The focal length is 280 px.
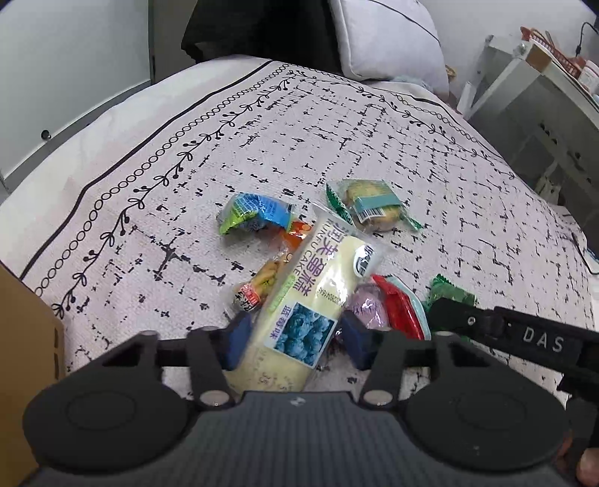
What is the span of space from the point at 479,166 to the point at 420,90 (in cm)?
15.9

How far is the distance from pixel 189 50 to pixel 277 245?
46.0 centimetres

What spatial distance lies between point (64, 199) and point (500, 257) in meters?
0.432

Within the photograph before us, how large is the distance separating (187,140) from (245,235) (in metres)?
0.131

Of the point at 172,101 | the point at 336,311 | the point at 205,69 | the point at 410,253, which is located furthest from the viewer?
the point at 205,69

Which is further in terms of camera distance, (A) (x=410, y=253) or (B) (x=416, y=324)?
(A) (x=410, y=253)

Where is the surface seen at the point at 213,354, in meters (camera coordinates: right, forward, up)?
(-0.026, 0.079, -0.033)

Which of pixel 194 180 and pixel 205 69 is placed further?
pixel 205 69

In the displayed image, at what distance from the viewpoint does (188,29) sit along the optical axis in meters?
0.348

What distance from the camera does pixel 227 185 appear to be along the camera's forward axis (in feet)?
0.744

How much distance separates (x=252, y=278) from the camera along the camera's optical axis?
17.1cm

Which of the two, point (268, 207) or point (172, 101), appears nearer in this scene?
point (268, 207)

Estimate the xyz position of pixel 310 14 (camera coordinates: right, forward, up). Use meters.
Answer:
(0.021, 0.324, 0.370)

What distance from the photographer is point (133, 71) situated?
0.982 metres

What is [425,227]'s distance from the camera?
23.7cm

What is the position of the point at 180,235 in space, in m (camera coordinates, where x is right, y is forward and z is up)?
(-0.085, 0.192, 0.011)

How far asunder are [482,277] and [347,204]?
0.140 metres

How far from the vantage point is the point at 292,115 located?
30.1 centimetres

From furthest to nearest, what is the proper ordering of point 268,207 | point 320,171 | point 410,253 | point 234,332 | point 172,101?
point 172,101 > point 320,171 > point 410,253 > point 268,207 > point 234,332

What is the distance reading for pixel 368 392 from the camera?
63mm

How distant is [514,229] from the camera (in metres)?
0.255

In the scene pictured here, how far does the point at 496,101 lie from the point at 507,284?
373 millimetres

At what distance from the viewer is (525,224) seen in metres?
0.266
